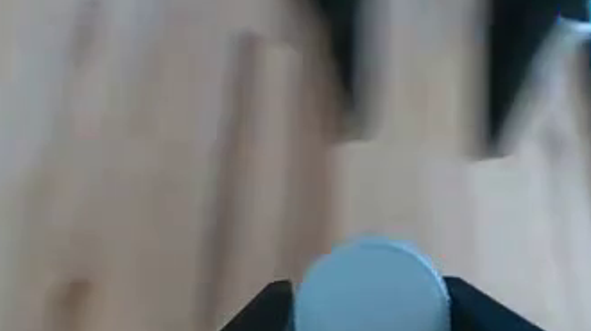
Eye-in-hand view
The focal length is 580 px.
Does pixel (x=194, y=185) or the teal bottle near (x=373, y=321) sit farther from the camera?

pixel (x=194, y=185)

What's the distance to pixel (x=77, y=106) from the camera position?

0.341 m

Depth check: which is nearer the camera, pixel (x=590, y=124) or pixel (x=149, y=102)?

pixel (x=149, y=102)

How much distance separates the camera from pixel (x=65, y=58)?

0.351 m

Could you work out the distance between pixel (x=590, y=124) and the teal bottle near (x=373, y=321)?

0.596 m

Tell me if pixel (x=228, y=253) is beyond 0.15 m from the camera.

yes

